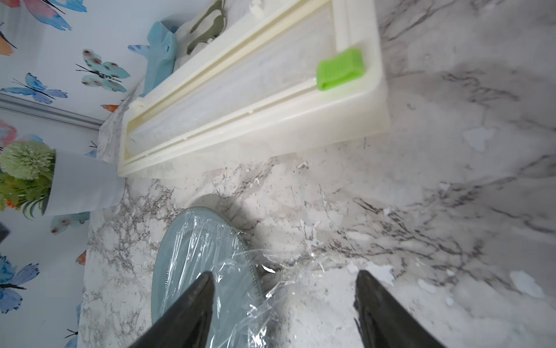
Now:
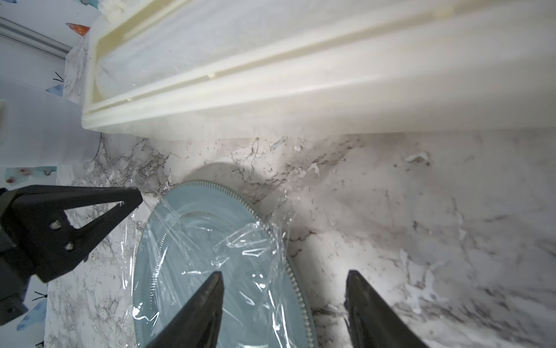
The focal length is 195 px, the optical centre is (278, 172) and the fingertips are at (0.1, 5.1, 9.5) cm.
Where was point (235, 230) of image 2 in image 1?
[214, 235]
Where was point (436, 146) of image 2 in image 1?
[309, 157]
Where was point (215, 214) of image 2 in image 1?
[202, 228]
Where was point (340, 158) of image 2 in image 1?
[268, 172]
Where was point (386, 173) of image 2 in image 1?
[290, 177]
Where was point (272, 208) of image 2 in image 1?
[236, 211]
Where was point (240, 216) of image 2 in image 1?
[216, 224]
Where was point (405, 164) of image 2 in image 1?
[298, 170]
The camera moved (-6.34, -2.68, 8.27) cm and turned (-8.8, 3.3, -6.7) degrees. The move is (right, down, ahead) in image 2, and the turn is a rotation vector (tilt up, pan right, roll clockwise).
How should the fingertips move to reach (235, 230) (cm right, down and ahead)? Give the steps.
In image 1: (214, 235)
Lens distortion: small
Without the rotation = (214, 235) rotated by (8.8, -3.3, 6.7) degrees = (199, 196)
Parallax in x = 199 - 235 = -36 px
Pixels from centre = 199 - 278 = -79 px
Depth = (focal length × move right - pixels from centre × move ahead) / parallax = (195 × (-6.34) - (-79) × 8.27) / (-36) = (-1236.3 - (-653.33)) / (-36) = -582.97 / (-36) = 16.2 cm
Right of the camera ≈ -3.6 cm
Down from the camera ≈ 4.5 cm
From the fingertips = (right, down, depth) - fingertips = (-3.6, 4.5, 16.2) - (0.1, 5.1, 9.5) = (-3.7, -0.6, 6.7) cm
Is that point where the fingertips would close? no
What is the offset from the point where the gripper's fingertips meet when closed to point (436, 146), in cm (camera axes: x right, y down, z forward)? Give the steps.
In image 1: (309, 157)
Lens distortion: small
Without the rotation = (309, 157) rotated by (8.8, -3.3, 6.7) degrees = (301, 130)
Parallax in x = 301 - 436 = -135 px
Pixels from centre = 301 - 278 = 23 px
Depth = (focal length × move right - pixels from centre × move ahead) / parallax = (195 × (-6.34) - 23 × 8.27) / (-135) = (-1236.3 - 190.21) / (-135) = -1426.51 / (-135) = 10.6 cm
Right of the camera = (x - centre x) × depth / focal length = (436 - 278) × 10.6 / 195 = 8.6 cm
Down from the camera = (y - centre y) × depth / focal length = (146 - 172) × 10.6 / 195 = -1.4 cm
From the fingertips = (right, down, depth) - fingertips = (8.6, -1.4, 10.6) - (0.1, 5.1, 9.5) = (8.5, -6.5, 1.1) cm
Is that point where the fingertips would close? no
